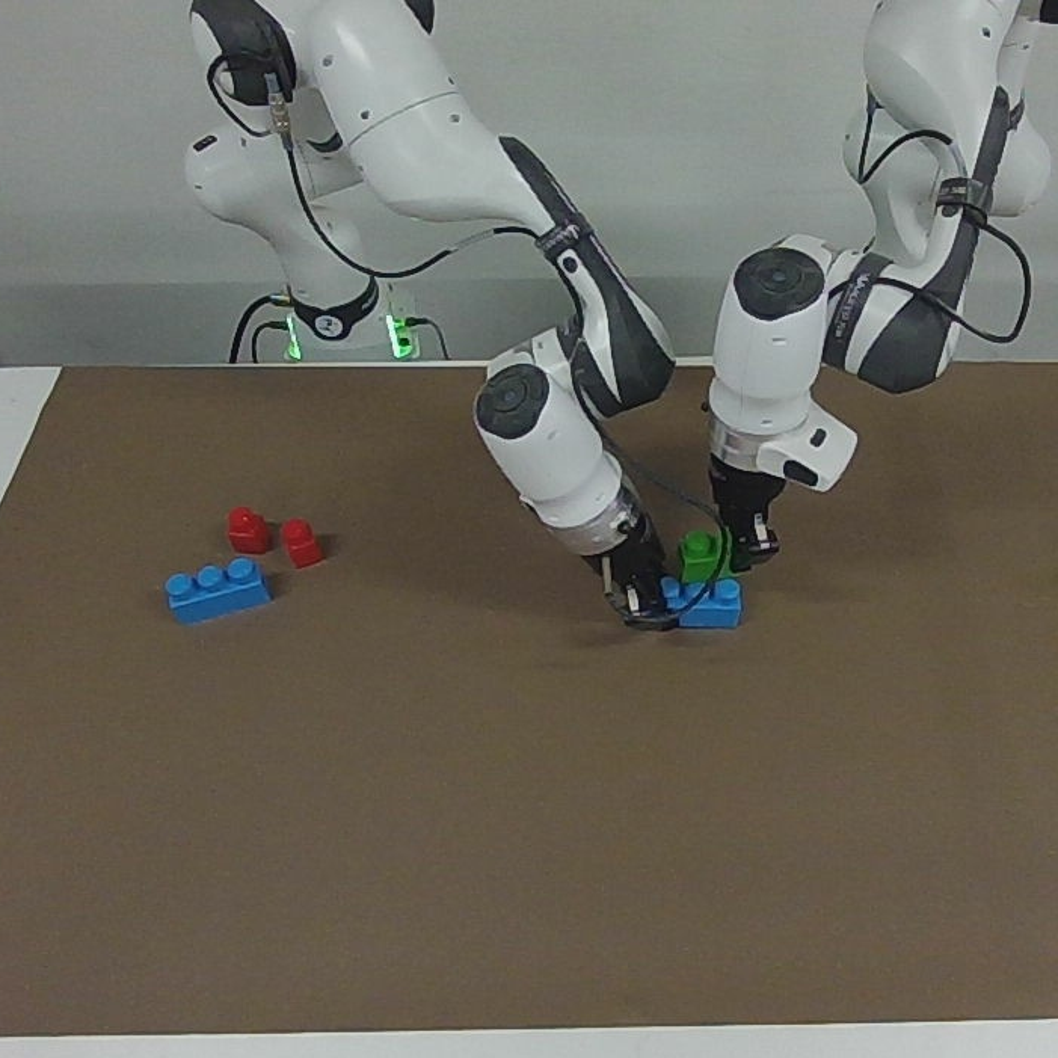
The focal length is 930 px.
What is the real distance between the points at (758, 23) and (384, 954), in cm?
145.3
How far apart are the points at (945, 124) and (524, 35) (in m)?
0.98
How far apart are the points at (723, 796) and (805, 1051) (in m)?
0.23
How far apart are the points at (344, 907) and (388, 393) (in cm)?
64.5
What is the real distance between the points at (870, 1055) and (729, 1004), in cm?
12.1
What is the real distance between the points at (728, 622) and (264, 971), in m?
0.55
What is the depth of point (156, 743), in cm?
92.1
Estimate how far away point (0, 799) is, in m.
0.88
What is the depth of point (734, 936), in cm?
82.6
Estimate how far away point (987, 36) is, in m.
0.74
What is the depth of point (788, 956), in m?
0.82
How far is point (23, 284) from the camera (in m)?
1.85
